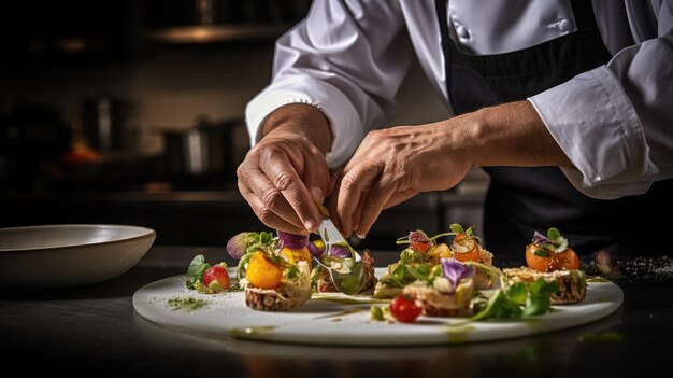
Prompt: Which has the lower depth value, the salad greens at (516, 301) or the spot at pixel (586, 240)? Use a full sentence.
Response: Between the salad greens at (516, 301) and the spot at pixel (586, 240), the one more in the foreground is the salad greens at (516, 301).

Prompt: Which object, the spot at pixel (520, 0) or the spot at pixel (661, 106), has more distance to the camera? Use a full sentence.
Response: Looking at the spot at pixel (520, 0) and the spot at pixel (661, 106), the one further back is the spot at pixel (520, 0).

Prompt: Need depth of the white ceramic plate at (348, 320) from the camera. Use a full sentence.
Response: The white ceramic plate at (348, 320) has a depth from the camera of 1.23 metres.

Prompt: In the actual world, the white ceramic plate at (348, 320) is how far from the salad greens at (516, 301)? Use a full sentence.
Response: As the crow flies, the white ceramic plate at (348, 320) to the salad greens at (516, 301) is 0.17 metres.

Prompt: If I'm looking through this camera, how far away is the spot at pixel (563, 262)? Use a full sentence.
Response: Relative to the camera, the spot at pixel (563, 262) sits at a depth of 1.36 metres.

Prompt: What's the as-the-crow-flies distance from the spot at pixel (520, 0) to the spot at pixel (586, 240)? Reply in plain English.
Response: Straight-line distance, the spot at pixel (520, 0) to the spot at pixel (586, 240): 0.35 metres.

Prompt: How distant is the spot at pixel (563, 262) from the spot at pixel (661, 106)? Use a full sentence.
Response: The estimated distance from the spot at pixel (563, 262) to the spot at pixel (661, 106) is 0.21 metres.

